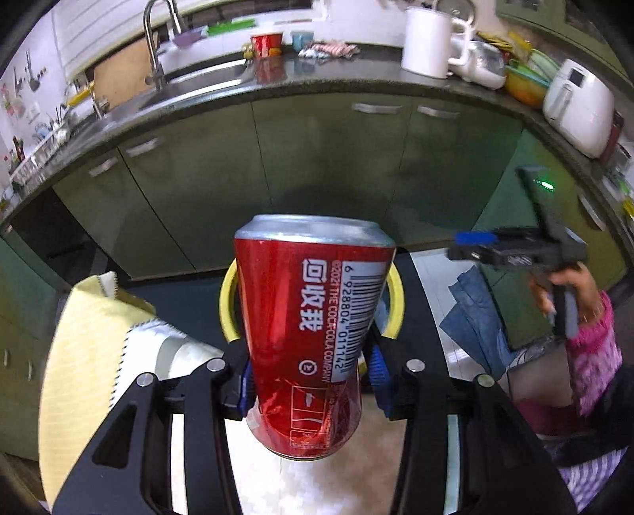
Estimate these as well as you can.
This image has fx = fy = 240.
**what is distance between pixel [363, 153] and pixel [392, 439]
Answer in mm. Return JSON.**
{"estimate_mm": 656}

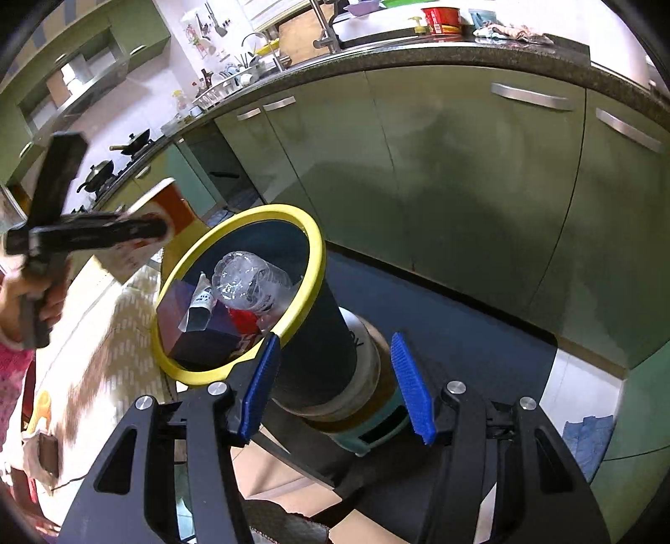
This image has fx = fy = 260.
**what is distance between pixel [217, 296] and pixel [494, 240]
Answer in mm. Return JSON.**
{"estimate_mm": 567}

